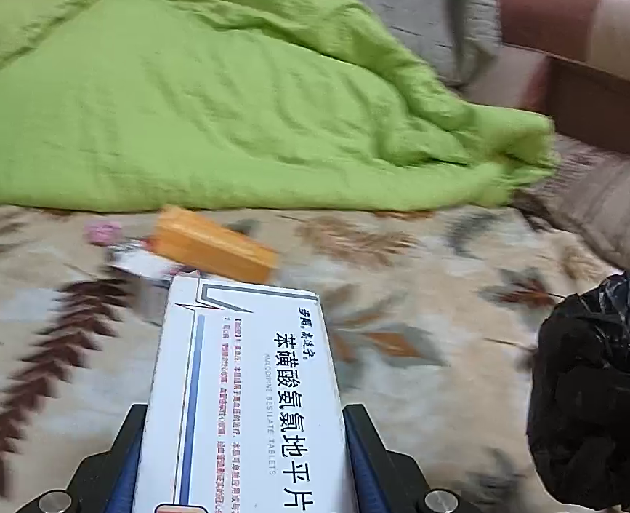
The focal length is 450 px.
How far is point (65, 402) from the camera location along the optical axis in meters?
0.225

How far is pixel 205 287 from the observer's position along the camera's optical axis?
14.1 cm

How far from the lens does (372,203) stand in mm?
624

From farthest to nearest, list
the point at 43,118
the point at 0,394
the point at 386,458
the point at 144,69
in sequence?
the point at 144,69, the point at 43,118, the point at 0,394, the point at 386,458

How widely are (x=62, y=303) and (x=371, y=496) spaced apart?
0.313 m

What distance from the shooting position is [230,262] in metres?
0.357

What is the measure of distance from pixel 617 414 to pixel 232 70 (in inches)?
26.44

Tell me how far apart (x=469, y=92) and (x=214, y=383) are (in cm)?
113.1

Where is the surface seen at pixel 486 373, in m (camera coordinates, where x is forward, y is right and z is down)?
(0.316, 0.133, 0.085)

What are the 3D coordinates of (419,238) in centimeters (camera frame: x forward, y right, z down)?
(56.7, 13.5, -2.5)

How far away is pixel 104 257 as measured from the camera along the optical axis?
0.397 metres

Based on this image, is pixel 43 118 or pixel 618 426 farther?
pixel 43 118

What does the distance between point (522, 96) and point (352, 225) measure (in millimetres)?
685

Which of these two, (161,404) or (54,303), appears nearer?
(161,404)

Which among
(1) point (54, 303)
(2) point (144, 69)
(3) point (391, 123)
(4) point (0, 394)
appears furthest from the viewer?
(3) point (391, 123)

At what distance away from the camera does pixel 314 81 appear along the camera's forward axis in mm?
712

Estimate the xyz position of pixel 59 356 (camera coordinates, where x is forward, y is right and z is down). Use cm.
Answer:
(26.0, -17.1, 6.6)

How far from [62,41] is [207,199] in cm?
33.5

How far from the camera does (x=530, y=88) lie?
37.00 inches

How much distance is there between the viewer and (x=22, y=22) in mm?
485

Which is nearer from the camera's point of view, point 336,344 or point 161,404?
point 161,404

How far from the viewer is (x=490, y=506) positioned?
201mm

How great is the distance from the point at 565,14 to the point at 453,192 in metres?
0.647
